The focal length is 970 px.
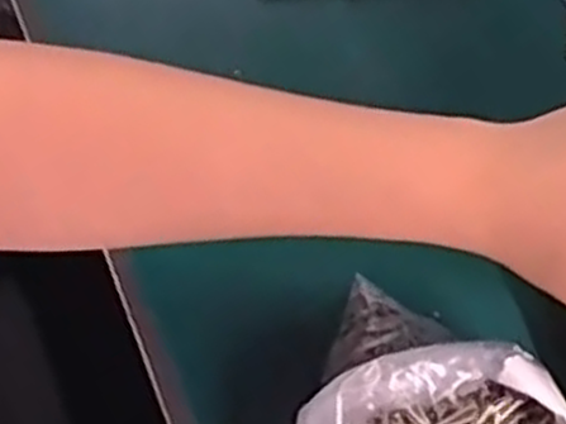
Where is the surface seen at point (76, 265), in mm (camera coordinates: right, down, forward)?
(-134, 35, 630)

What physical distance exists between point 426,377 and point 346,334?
2.20 inches

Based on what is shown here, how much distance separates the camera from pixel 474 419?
14.68 inches

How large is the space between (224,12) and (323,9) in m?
0.05

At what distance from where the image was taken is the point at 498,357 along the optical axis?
0.36 m

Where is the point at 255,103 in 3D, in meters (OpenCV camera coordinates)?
(-0.010, -0.038, 0.335)

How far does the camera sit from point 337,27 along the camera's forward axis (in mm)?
457

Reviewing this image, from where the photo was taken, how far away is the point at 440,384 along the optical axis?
359 mm

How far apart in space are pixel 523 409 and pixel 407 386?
0.05 metres

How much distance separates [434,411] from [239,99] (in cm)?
13.9

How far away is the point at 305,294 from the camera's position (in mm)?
418

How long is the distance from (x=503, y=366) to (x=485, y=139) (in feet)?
0.27

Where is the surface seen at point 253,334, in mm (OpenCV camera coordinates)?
(-12, 52, 413)

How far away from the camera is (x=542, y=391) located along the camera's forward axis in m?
0.36

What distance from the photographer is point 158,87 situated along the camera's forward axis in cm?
32.6

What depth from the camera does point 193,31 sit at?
1.503ft

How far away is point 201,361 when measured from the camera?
0.41 meters

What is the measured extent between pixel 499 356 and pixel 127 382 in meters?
0.34
